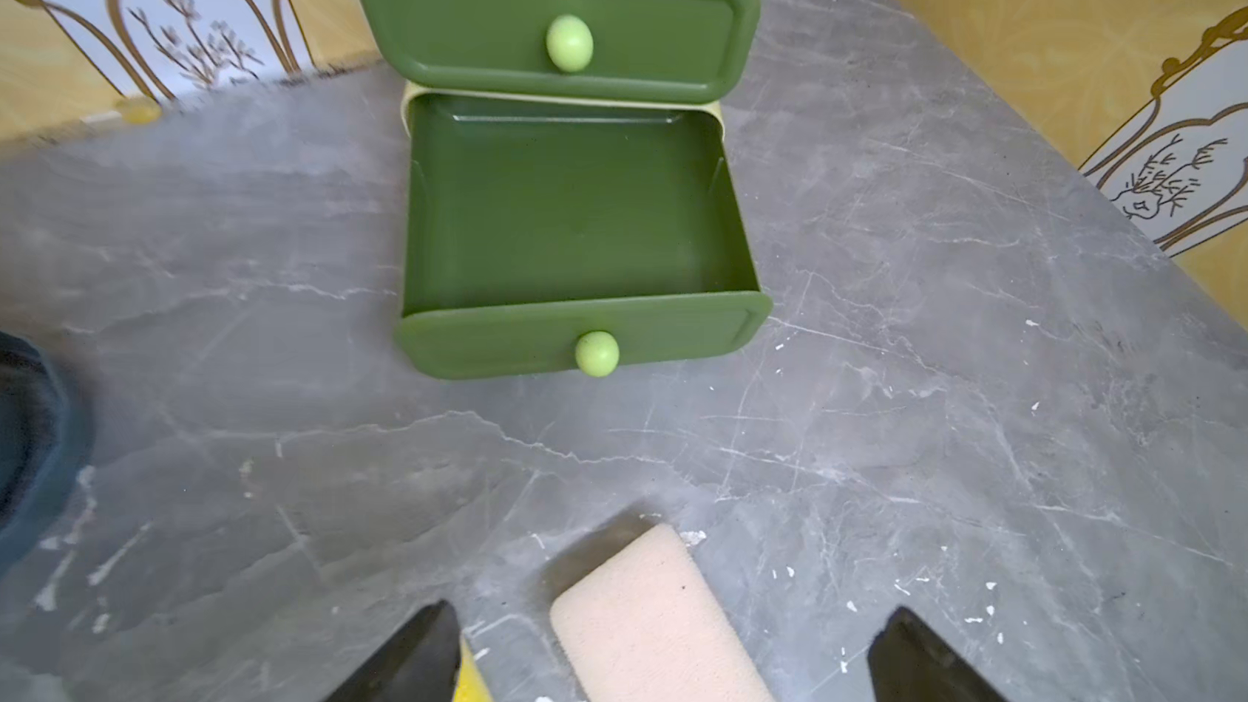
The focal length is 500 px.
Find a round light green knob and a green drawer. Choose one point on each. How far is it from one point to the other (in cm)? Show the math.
Round light green knob: pixel (566, 39), depth ≈ 24.5 cm
Green drawer: pixel (463, 2), depth ≈ 23.3 cm
Offset in the image plane ≈ 4.8 cm
Depth offset = 24.5 − 23.3 = 1.2 cm
Distance = √(offset in the image plane² + depth offset²) = √(4.8² + 1.2²) = 4.9 cm
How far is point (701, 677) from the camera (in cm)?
23.2
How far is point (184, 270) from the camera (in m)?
0.294
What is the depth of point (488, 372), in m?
0.282
